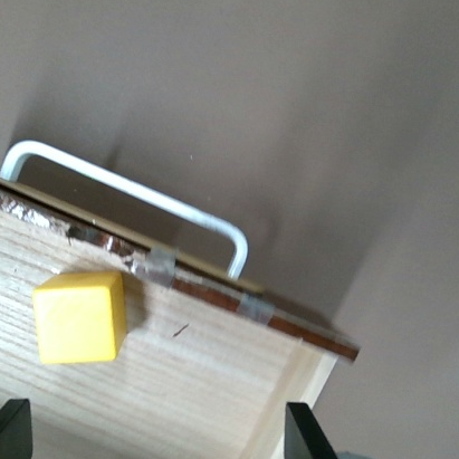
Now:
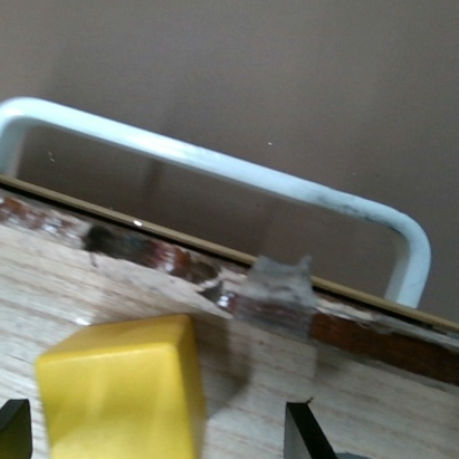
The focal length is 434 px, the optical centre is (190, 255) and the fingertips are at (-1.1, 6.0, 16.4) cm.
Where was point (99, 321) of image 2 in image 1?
[66, 271]
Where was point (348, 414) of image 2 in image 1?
[208, 335]
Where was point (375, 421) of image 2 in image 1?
[222, 339]
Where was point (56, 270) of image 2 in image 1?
[41, 239]
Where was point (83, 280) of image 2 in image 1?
[58, 246]
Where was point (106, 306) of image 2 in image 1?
[71, 263]
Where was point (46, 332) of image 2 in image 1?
[33, 275]
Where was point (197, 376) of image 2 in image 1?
[122, 308]
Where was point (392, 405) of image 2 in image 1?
[232, 331]
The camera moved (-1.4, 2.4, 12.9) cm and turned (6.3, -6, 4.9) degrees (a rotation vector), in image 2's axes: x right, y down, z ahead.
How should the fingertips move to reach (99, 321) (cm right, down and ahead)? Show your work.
Same point in image 1: (66, 271)
Lens distortion: small
With the camera's turn undone = (66, 271) rotated by (-6.3, 6, -4.9) degrees = (117, 327)
Parallax in x = 117 - 99 = 18 px
Pixels from centre = 117 - 190 = -73 px
Depth = (focal length * move right - pixels from centre * move ahead) / parallax = (434 * (-1.4) - (-73) * 12.9) / 18 = (-607.6 - (-941.7)) / 18 = 334.1 / 18 = 18.6 cm
Right of the camera = (x - centre x) * depth / focal length = (99 - 190) * 18.6 / 434 = -3.9 cm
Down from the camera = (y - centre y) * depth / focal length = (321 - 255) * 18.6 / 434 = 2.8 cm
From the fingertips = (right, down, depth) - fingertips = (-3.9, 2.8, 18.6) - (-1.1, 6.0, 16.4) = (-2.8, -3.2, 2.2) cm
Between the fingers? no
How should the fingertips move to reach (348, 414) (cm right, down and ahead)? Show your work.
Same point in image 1: (208, 335)
Lens distortion: small
With the camera's turn undone = (208, 335) rotated by (-6.3, 6, -4.9) degrees = (264, 383)
Parallax in x = 264 - 348 = -84 px
Pixels from centre = 264 - 190 = 74 px
Depth = (focal length * move right - pixels from centre * move ahead) / parallax = (434 * (-1.4) - 74 * 12.9) / (-84) = (-607.6 - 954.6) / (-84) = -1562.2 / (-84) = 18.6 cm
Right of the camera ≈ 6.9 cm
Down from the camera ≈ 6.9 cm
From the fingertips = (right, down, depth) - fingertips = (6.9, 6.9, 18.6) - (-1.1, 6.0, 16.4) = (8.0, 0.9, 2.2) cm
Between the fingers? no
